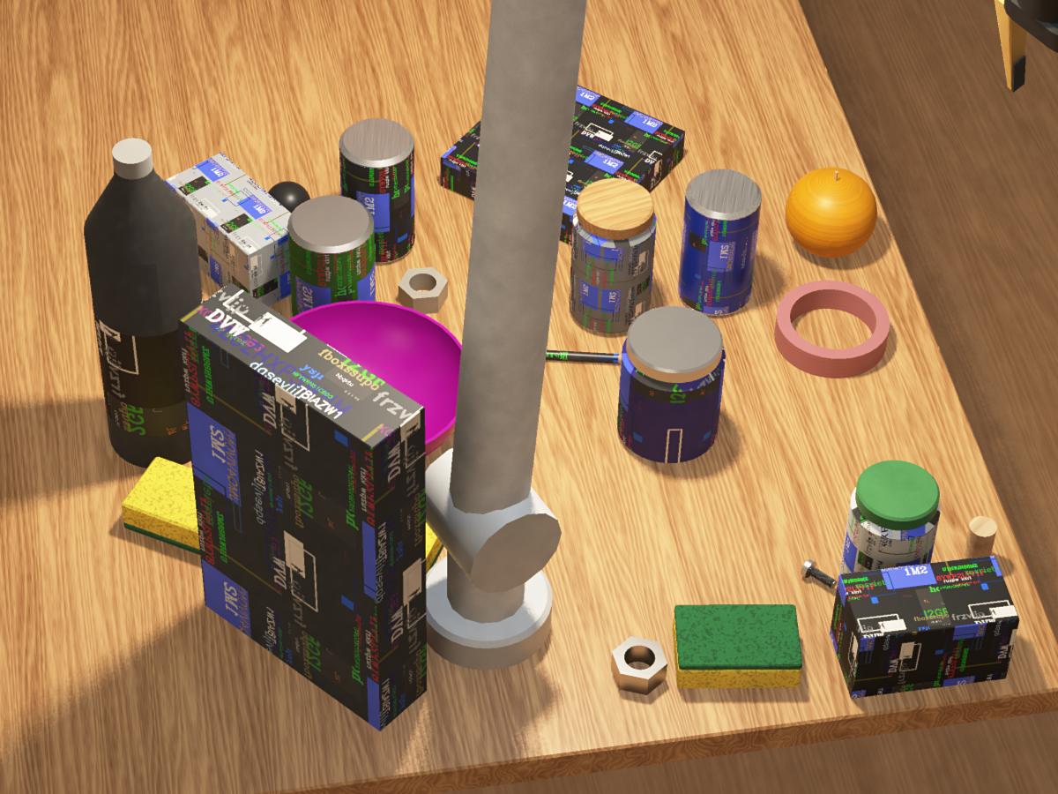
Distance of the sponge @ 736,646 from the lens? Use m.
The sponge @ 736,646 sits about 2.13 metres away.

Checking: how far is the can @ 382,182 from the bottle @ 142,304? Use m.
About 0.32 metres, straight-line.

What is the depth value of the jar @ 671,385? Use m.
It's 2.23 metres away.

